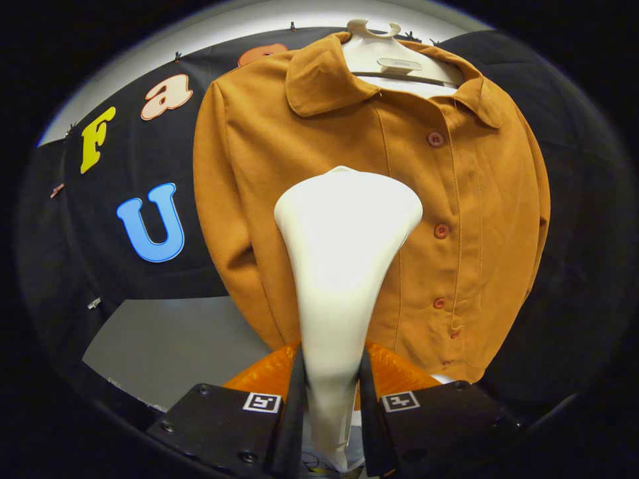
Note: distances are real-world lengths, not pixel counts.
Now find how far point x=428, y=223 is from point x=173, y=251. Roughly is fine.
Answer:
Around 81 centimeters, point to point.
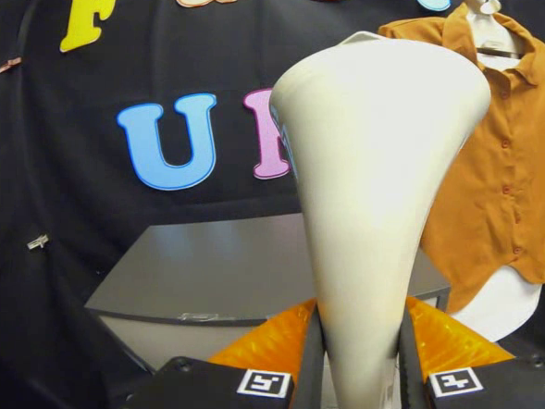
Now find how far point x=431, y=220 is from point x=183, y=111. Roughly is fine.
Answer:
Around 75 centimeters, point to point.
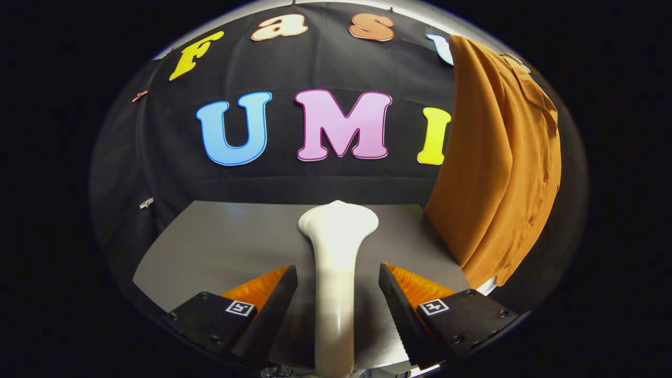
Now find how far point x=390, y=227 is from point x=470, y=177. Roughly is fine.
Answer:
Around 14 centimeters, point to point.
